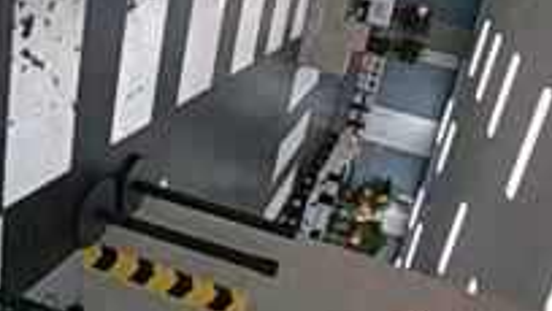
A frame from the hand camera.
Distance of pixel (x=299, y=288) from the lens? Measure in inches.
110.8 in
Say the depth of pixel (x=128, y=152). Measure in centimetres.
290.3 cm
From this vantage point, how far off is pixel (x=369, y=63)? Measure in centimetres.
1431.6 cm
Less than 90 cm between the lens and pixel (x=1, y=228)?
Nope
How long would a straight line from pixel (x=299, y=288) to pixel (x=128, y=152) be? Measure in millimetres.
1061 mm
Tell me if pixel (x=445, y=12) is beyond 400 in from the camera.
Yep
